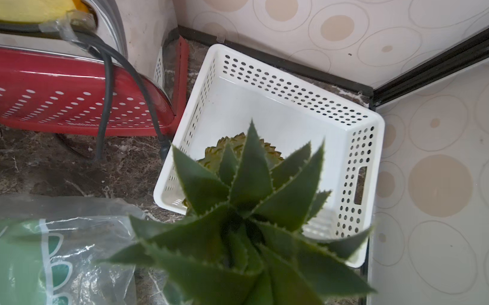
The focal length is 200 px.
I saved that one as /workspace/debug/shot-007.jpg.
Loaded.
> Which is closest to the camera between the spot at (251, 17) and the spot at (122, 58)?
spot at (122, 58)
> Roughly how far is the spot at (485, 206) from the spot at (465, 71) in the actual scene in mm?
223
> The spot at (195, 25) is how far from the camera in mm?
428
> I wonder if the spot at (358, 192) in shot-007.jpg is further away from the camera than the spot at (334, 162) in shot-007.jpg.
no
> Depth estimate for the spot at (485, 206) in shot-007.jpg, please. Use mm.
294
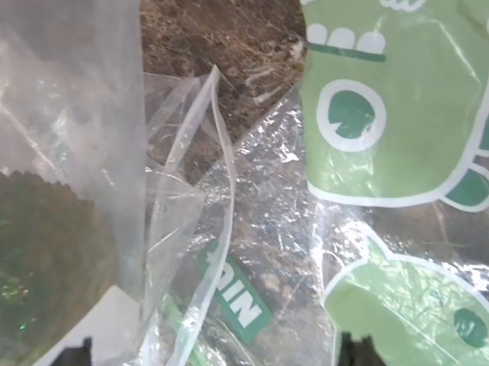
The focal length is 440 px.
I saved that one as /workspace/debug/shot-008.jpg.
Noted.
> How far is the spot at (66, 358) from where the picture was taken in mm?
88
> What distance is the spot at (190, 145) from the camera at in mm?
343
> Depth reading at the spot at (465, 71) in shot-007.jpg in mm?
348
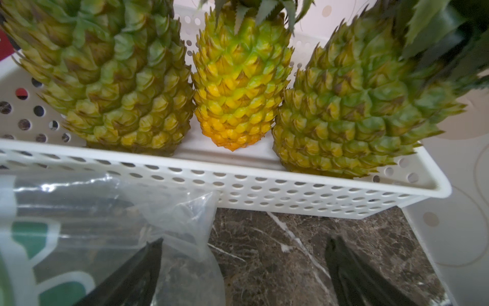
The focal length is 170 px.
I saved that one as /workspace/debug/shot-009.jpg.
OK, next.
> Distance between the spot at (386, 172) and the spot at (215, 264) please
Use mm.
178
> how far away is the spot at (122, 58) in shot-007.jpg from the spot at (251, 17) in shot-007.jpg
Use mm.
288
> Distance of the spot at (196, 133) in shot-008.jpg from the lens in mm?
343
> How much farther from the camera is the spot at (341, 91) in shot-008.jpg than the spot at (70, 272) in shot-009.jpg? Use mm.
144
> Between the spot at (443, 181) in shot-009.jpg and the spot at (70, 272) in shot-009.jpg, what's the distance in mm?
293
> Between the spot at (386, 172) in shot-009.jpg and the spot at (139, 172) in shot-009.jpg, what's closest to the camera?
spot at (139, 172) in shot-009.jpg
